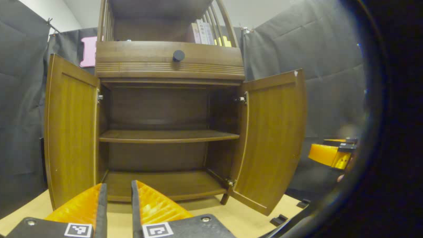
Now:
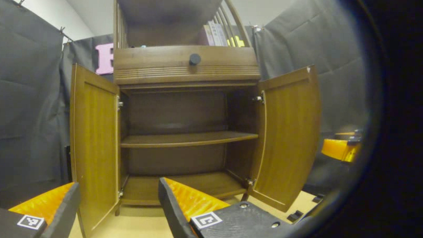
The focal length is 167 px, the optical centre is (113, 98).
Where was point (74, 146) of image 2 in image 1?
[48, 138]
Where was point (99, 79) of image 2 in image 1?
[78, 71]
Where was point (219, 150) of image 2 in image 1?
[200, 148]
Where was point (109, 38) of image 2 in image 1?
[95, 31]
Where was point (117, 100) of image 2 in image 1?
[97, 93]
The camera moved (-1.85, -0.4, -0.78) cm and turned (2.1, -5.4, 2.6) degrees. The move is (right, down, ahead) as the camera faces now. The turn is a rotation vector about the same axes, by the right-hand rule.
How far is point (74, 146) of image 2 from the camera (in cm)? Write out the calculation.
Match in image 1: (48, 138)
Lens distortion: too large to triangulate
Estimated depth ≈ 36.0 cm
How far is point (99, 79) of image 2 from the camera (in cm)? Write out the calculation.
Match in image 1: (78, 71)
Lens distortion: too large to triangulate
Estimated depth ≈ 51.0 cm
